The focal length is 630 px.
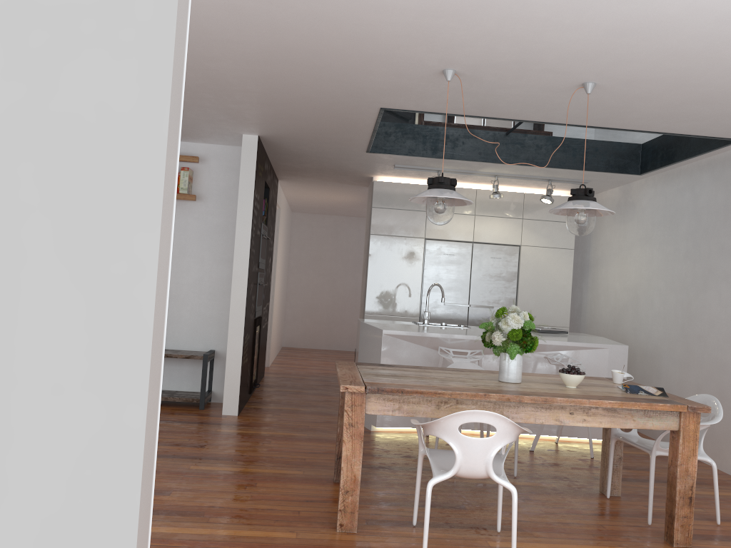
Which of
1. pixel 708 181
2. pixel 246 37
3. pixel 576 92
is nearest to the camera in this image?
pixel 246 37

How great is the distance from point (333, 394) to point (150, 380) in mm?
5887

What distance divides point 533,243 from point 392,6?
492cm

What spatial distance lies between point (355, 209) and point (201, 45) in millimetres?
7159

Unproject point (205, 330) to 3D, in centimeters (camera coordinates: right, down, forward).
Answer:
(-156, 54, 615)

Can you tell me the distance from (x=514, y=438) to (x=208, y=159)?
436 cm

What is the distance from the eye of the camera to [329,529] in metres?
3.16

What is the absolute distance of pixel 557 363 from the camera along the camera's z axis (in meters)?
5.27

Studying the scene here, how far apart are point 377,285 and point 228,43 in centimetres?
411

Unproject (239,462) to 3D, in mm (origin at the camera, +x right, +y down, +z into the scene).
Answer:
(-836, 1252, 4199)

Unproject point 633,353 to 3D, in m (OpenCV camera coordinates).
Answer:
(2.69, 0.80, 6.35)

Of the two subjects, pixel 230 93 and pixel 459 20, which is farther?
pixel 230 93

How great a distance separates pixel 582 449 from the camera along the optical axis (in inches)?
207

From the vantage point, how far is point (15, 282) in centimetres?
122

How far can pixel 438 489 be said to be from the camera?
3.92m

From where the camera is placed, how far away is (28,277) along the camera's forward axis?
4.00 ft

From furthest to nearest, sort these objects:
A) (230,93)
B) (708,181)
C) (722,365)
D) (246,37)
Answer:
(708,181), (722,365), (230,93), (246,37)

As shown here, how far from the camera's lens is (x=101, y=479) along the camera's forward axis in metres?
1.22

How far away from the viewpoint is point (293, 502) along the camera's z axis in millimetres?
3512

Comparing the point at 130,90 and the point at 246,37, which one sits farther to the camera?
the point at 246,37

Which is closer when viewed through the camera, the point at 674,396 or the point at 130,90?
the point at 130,90

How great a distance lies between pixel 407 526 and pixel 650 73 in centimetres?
278

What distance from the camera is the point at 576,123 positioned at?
4566 millimetres
